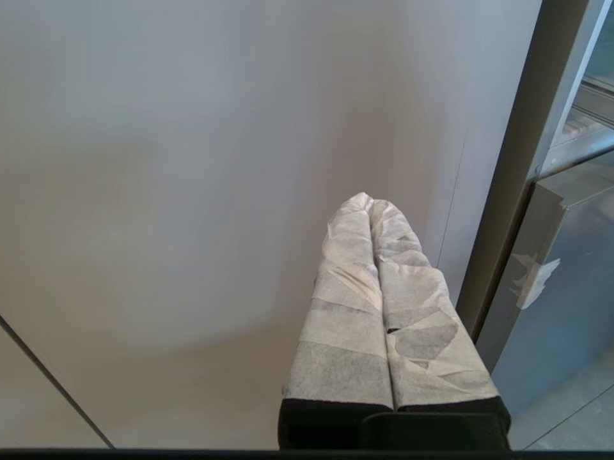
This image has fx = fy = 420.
Given the smooth beige cabinet door at [147, 191] and the surface at [612, 298], the farther one from the lens is the surface at [612, 298].
The distance between the lens and the surface at [244, 379] is 51.5 centimeters.
In camera coordinates, the surface at [173, 132] has a depth of 29.5 centimeters.
The z-distance from the camera to the surface at [242, 166] is 33.6 centimeters.
